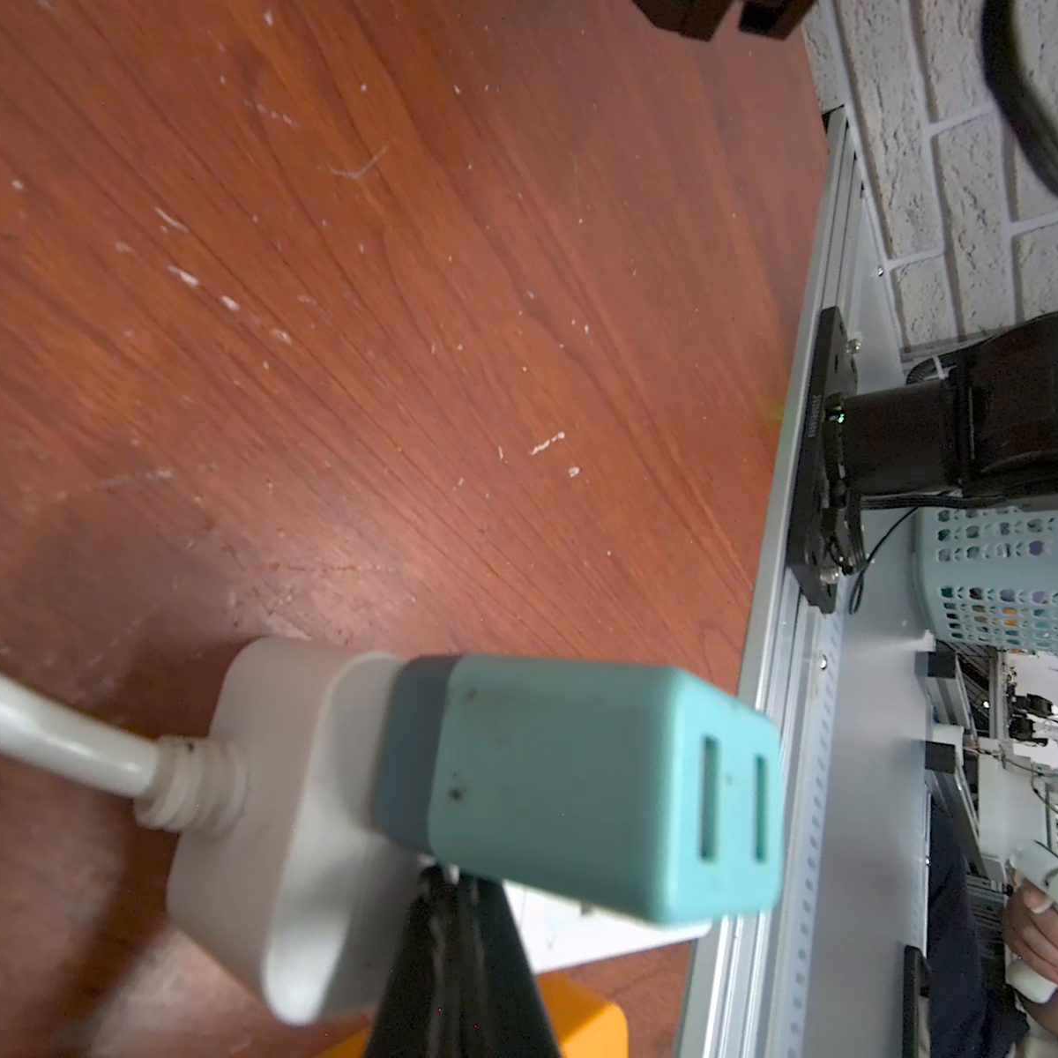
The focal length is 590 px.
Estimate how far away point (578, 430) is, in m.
0.184
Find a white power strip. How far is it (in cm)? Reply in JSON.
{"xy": [286, 825], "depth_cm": 8.1}
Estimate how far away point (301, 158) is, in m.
0.116
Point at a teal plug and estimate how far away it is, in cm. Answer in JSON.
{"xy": [571, 787], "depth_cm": 6.7}
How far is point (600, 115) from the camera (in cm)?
19.5
